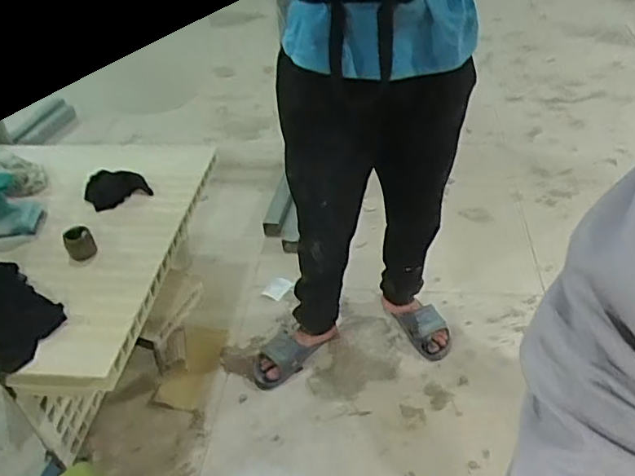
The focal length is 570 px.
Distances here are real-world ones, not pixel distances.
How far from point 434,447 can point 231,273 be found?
747 mm

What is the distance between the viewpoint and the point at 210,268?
164.4 centimetres

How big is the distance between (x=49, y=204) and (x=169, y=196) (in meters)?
0.265

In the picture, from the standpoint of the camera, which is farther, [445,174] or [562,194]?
[562,194]

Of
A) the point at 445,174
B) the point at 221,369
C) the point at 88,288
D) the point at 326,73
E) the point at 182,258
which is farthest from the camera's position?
the point at 182,258

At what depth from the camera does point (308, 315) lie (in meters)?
1.360

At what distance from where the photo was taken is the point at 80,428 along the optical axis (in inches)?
47.28

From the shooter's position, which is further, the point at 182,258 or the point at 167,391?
the point at 182,258

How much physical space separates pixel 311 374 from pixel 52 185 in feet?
2.476

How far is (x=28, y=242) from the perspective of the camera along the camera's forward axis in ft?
3.992

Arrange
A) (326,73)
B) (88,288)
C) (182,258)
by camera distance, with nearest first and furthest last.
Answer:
(326,73)
(88,288)
(182,258)

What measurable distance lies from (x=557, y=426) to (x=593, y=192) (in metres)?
1.931

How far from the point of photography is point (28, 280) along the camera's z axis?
1125 mm

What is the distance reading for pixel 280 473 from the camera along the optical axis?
118.3cm

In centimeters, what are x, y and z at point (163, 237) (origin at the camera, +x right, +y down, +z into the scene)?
(-33.3, -0.1, 124.9)

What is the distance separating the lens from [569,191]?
1932 millimetres

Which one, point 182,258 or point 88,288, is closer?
point 88,288

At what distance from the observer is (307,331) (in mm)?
1403

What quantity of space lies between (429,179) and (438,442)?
56.3 centimetres

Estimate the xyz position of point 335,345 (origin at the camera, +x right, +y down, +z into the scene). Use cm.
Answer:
(4.4, 26.5, 139.9)

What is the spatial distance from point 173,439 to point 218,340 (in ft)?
0.859

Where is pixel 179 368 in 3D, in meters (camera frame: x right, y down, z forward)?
(-0.330, 0.313, 1.381)

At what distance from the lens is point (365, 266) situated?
5.322 feet
